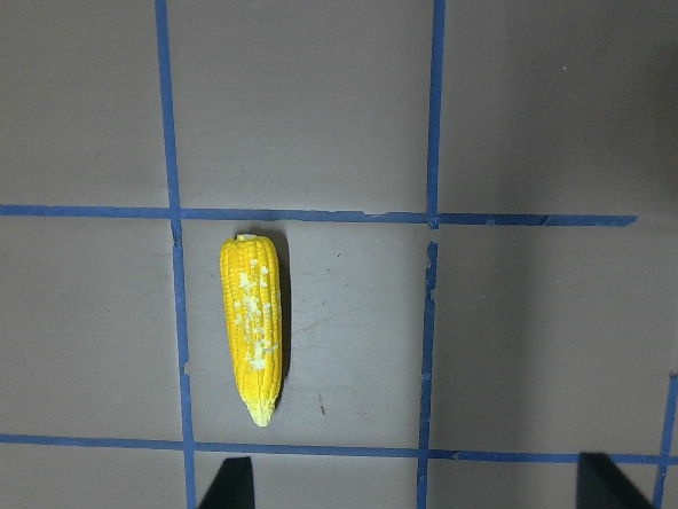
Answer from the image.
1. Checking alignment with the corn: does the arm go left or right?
Left.
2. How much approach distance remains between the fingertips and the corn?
30.3 centimetres.
